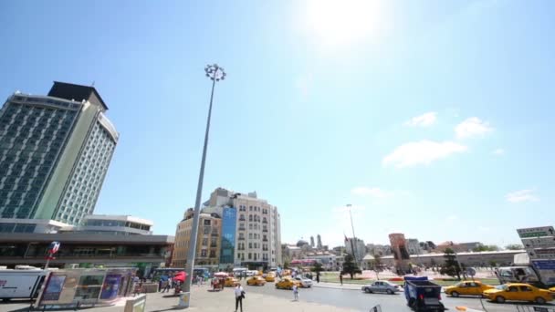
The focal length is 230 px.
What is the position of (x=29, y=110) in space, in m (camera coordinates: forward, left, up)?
(70.50, 74.81, 13.64)

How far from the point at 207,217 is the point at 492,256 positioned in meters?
82.3

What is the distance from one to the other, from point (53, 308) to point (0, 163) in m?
74.1

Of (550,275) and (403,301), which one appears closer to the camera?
(403,301)

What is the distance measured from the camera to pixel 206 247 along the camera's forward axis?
62.7m

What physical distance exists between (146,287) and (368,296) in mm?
24392

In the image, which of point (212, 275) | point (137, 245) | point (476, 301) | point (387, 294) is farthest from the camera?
point (212, 275)

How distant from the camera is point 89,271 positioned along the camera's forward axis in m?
17.2

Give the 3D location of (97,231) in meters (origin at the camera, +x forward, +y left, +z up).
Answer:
(54.50, 42.07, -17.57)

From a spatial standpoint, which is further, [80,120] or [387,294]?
[80,120]

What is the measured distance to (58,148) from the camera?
219ft

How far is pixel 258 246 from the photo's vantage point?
69688mm

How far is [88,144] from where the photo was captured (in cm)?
7556

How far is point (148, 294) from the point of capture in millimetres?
25656

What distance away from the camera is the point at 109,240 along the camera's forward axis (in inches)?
1644

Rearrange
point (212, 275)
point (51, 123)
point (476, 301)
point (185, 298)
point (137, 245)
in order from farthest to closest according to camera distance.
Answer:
point (51, 123) > point (212, 275) > point (137, 245) > point (476, 301) > point (185, 298)

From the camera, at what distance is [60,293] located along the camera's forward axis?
623 inches

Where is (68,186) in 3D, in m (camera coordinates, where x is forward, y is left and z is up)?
(67.00, 60.10, -8.77)

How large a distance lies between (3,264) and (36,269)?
29.6 m

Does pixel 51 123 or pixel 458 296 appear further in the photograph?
pixel 51 123

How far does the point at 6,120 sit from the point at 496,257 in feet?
477

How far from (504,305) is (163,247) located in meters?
49.3

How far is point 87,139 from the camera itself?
75.1 meters
